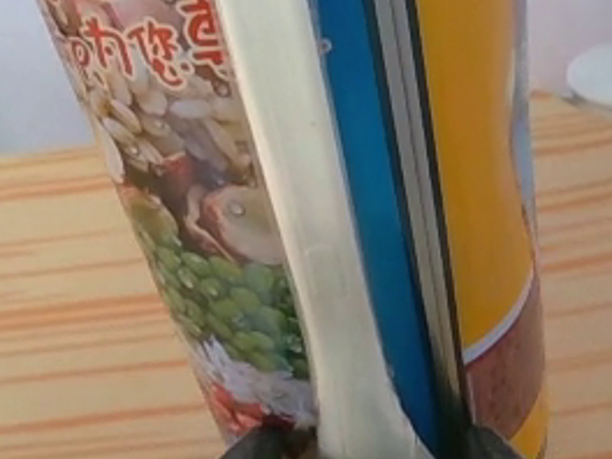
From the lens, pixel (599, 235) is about 0.220 m away.
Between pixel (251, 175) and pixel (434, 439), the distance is 0.055 m.
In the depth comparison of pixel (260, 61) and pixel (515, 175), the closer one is pixel (260, 61).
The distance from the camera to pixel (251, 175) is 0.120 m.
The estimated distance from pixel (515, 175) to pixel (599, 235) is 0.080 m.
